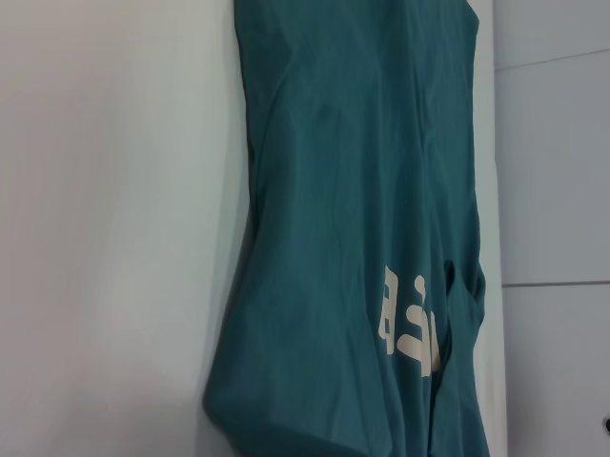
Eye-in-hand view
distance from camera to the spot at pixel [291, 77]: 24 cm
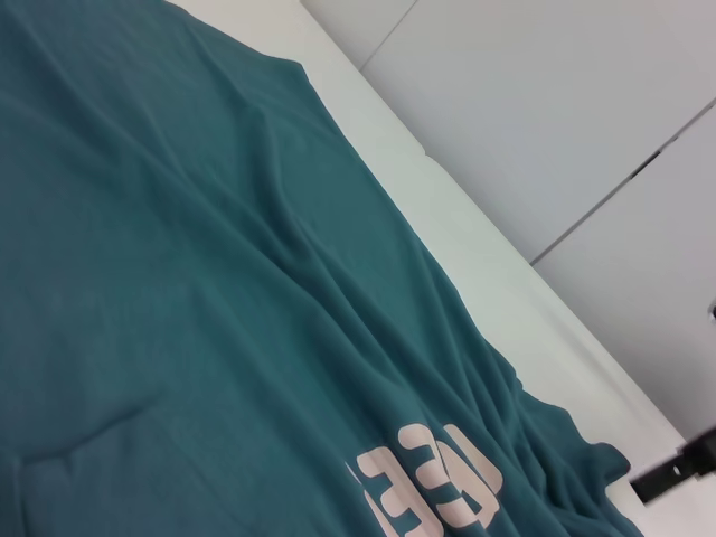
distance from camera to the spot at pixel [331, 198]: 55 cm
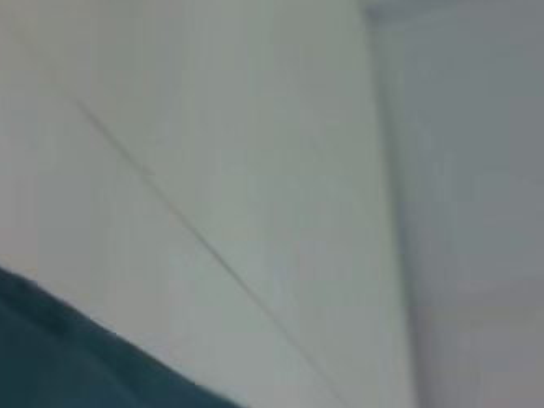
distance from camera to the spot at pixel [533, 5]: 116 cm
